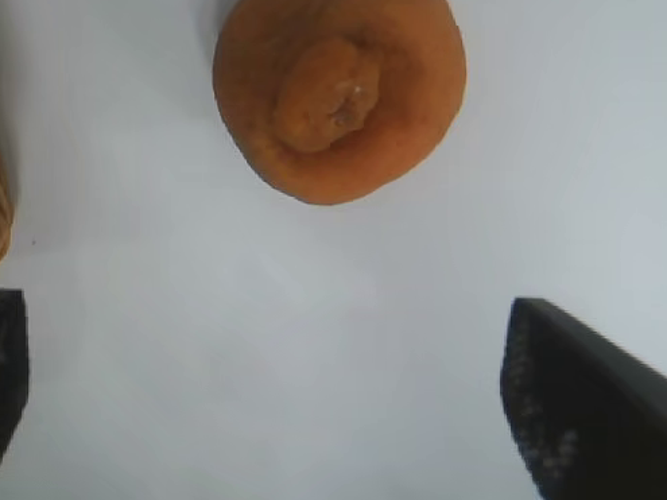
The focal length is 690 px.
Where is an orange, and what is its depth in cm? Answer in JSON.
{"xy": [340, 73], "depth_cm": 19.3}
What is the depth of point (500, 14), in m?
0.241
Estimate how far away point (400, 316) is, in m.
0.273
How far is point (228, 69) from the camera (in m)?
0.224
